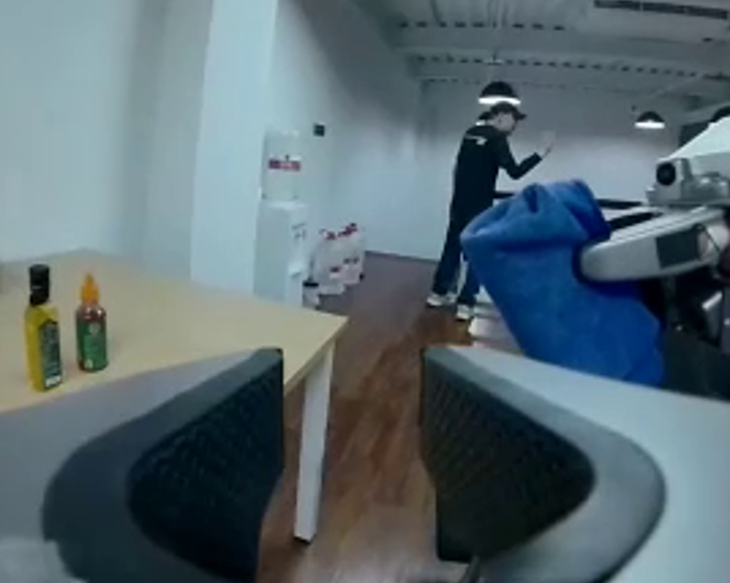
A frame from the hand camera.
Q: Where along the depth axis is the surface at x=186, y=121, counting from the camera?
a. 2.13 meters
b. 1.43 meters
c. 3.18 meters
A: b.
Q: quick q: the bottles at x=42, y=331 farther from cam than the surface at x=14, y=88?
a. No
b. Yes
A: a.
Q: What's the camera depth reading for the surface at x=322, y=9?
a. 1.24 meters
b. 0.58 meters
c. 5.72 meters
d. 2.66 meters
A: d.
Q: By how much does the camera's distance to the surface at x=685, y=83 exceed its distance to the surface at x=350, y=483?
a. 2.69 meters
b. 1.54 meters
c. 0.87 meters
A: a.
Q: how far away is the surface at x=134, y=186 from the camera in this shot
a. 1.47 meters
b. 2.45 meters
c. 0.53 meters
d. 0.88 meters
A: a.
